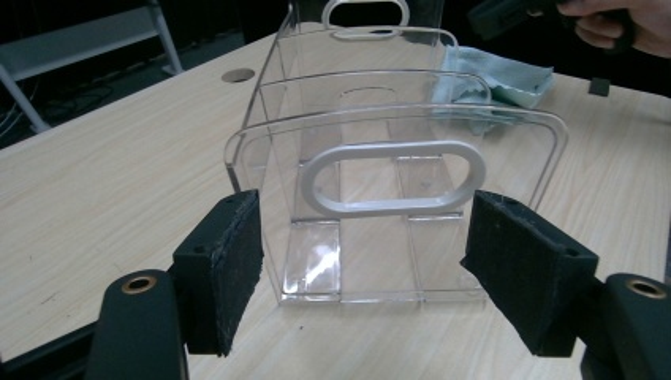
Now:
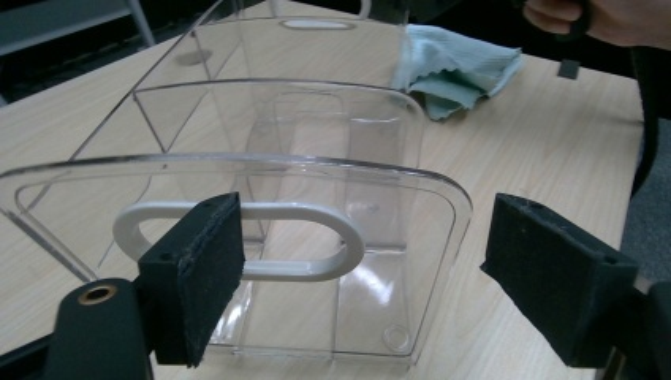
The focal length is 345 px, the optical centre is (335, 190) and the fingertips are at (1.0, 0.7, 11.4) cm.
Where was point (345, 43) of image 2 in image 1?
[388, 56]
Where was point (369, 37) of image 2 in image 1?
[410, 49]
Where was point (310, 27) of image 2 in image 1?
[358, 38]
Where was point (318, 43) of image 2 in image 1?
[363, 56]
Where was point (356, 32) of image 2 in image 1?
[398, 43]
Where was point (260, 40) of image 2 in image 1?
[312, 53]
